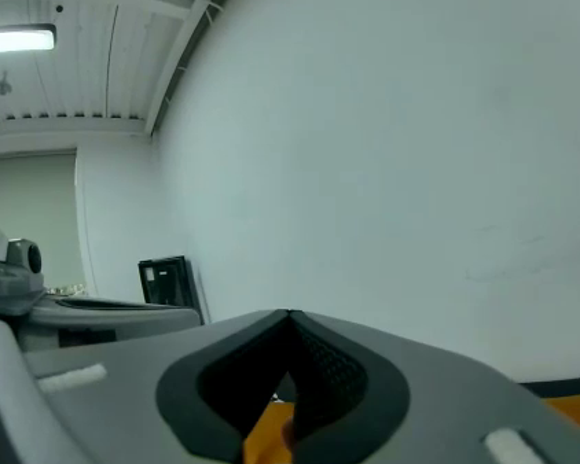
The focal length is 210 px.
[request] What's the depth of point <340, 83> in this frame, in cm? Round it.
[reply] About 50 centimetres from the camera.
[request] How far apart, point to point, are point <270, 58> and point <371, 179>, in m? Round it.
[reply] About 0.67 metres, straight-line.
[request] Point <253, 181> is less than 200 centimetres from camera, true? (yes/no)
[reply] yes
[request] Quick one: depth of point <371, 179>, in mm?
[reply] Roughly 501 millimetres from the viewpoint.
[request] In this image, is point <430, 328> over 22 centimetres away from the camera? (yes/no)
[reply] yes
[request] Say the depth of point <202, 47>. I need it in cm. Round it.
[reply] I'd say 111 centimetres.
